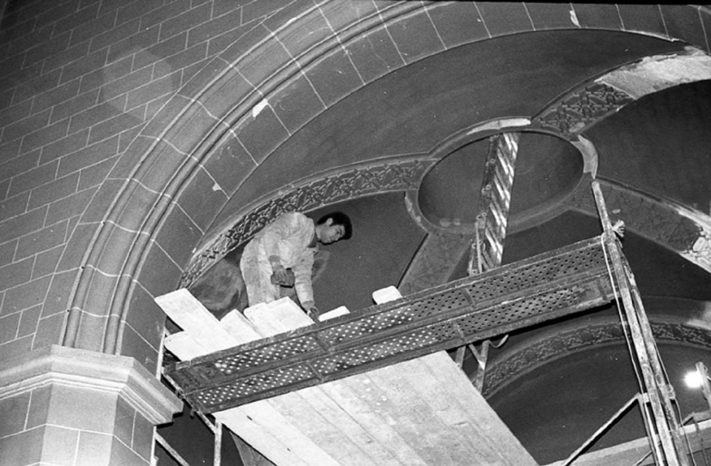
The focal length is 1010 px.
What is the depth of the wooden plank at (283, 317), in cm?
577.7
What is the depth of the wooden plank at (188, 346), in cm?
594.1
